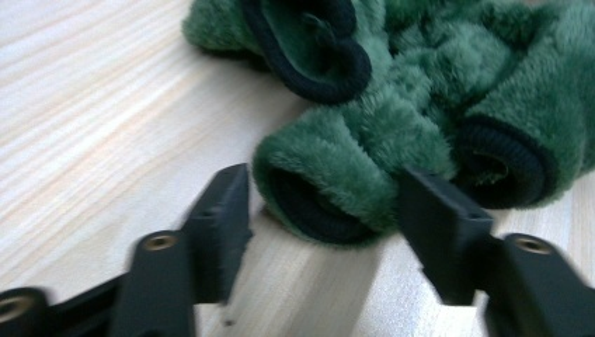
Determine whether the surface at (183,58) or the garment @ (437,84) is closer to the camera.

The closer one is the garment @ (437,84).

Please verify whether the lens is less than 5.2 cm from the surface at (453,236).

No.

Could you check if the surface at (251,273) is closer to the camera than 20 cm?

Yes.

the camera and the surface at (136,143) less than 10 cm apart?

No.

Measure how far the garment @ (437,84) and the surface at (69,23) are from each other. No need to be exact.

I'd say 18 cm.

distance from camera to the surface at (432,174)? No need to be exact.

The depth is 8 cm.

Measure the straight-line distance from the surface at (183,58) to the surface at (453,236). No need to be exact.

Around 15 cm, point to point.

